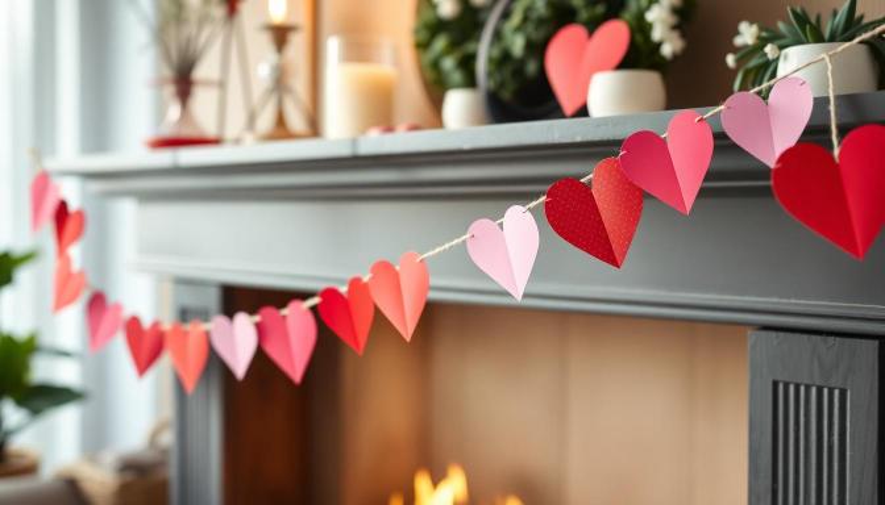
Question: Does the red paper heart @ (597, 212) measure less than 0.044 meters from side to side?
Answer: no

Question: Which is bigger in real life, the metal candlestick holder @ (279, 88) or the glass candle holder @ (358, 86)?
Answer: The metal candlestick holder, in real size.

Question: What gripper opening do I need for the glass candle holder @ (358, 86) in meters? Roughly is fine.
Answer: It measures about 0.1 meters.

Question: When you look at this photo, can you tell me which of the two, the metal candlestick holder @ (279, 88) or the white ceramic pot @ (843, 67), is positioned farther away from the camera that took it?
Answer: The metal candlestick holder is the farther one.

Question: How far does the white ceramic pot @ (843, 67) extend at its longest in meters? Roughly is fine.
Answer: I'd say 0.1 meters.

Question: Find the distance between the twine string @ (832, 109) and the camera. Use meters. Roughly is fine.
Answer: 1.3 meters or so.

